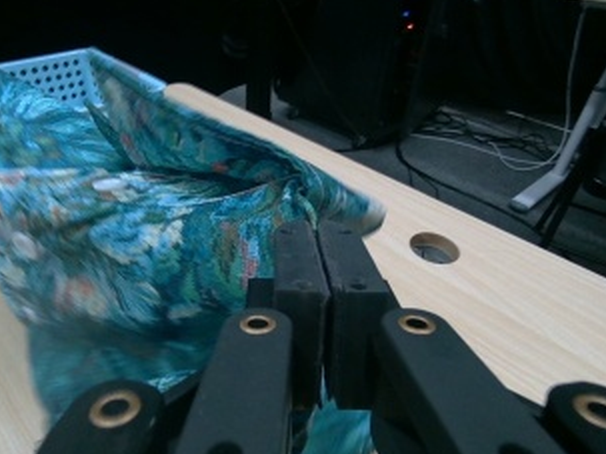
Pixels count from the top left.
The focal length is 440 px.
Which one is closer up, pixel [15, 69] or pixel [605, 43]?

Pixel [15, 69].

Give me the depth of pixel [447, 365]. Measure in m.

~0.06 m.

Estimate how far from the lens pixel [571, 113] is. Measure in m.

~2.32 m.

Estimate the distance between the camera and pixel [577, 199]. Measure in m.

~1.85 m.

How far is pixel [191, 33] from where the picture was taken in m?

~1.80 m.

